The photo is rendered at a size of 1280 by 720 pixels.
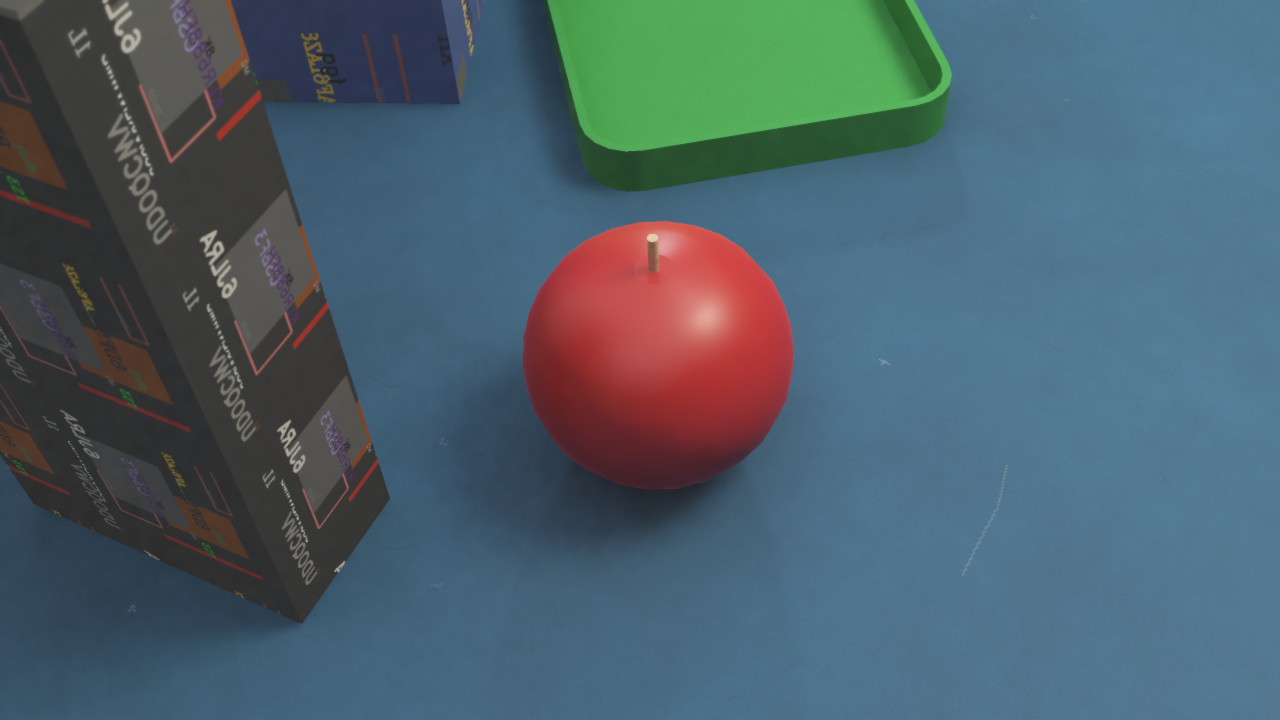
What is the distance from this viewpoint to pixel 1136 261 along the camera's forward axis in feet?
1.287

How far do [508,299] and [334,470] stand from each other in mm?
92

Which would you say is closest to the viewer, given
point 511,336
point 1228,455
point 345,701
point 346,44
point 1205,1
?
point 345,701

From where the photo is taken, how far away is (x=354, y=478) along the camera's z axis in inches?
12.92

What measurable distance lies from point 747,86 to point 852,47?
1.57 inches

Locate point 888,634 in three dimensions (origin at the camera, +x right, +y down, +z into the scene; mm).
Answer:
(58, 64, 320)

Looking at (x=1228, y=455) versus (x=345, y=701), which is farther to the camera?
(x=1228, y=455)

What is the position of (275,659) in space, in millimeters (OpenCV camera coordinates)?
(-85, 70, 323)

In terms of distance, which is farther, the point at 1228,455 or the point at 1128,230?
the point at 1128,230

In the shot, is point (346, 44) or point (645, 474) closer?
point (645, 474)

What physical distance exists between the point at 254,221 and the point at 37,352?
2.30 inches

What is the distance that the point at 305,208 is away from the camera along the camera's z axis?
1.377 ft

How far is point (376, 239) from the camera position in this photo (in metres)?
0.410

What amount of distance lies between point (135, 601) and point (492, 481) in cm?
9.1

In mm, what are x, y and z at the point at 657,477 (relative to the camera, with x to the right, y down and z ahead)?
(4, 27, 322)

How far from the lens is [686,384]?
306 millimetres

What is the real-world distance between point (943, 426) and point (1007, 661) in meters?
0.067

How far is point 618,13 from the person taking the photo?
1.544 feet

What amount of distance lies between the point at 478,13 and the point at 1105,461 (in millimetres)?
258

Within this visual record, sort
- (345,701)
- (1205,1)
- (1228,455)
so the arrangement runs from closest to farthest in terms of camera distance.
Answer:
(345,701) < (1228,455) < (1205,1)

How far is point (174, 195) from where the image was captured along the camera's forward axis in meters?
0.236

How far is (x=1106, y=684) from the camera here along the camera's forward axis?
310 millimetres

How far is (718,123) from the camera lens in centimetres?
43.2
